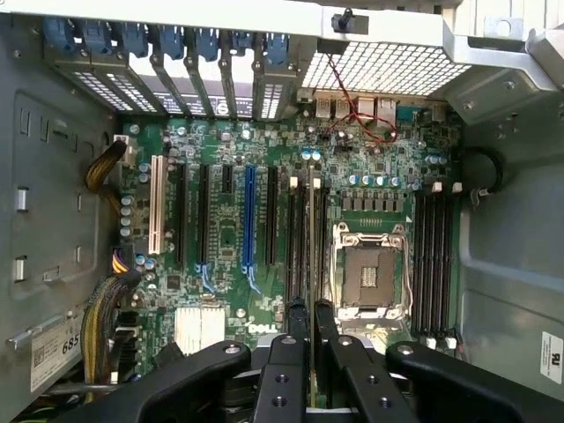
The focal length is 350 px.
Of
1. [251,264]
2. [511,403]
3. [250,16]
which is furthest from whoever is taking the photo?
[251,264]

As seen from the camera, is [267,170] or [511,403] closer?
[511,403]

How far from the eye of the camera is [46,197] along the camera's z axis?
0.210 m

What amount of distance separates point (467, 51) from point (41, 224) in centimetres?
27.1

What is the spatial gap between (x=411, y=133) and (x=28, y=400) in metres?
0.361

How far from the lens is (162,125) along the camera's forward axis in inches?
12.37

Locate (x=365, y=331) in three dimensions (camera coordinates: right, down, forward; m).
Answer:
(0.080, 0.111, 0.330)

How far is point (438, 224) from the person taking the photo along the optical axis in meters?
0.337

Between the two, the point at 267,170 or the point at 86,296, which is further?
the point at 267,170

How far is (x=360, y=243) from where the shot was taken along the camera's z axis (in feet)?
1.084

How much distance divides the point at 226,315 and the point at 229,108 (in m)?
0.185

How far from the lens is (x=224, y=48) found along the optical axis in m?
0.206

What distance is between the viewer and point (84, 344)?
230 mm

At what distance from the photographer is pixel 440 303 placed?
0.337 meters

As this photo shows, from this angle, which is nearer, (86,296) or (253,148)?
(86,296)

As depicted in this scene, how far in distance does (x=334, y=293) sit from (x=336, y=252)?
0.039 m

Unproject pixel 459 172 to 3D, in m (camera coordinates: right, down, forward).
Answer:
(0.177, -0.043, 0.342)

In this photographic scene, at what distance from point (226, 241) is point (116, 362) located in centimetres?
13.0

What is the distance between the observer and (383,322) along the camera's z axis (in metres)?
0.328

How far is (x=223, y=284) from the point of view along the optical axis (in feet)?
1.051

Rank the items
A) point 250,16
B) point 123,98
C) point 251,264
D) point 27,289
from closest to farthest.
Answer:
point 250,16, point 27,289, point 123,98, point 251,264

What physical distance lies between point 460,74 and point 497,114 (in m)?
0.040

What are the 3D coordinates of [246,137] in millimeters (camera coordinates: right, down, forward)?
(-32, -72, 321)
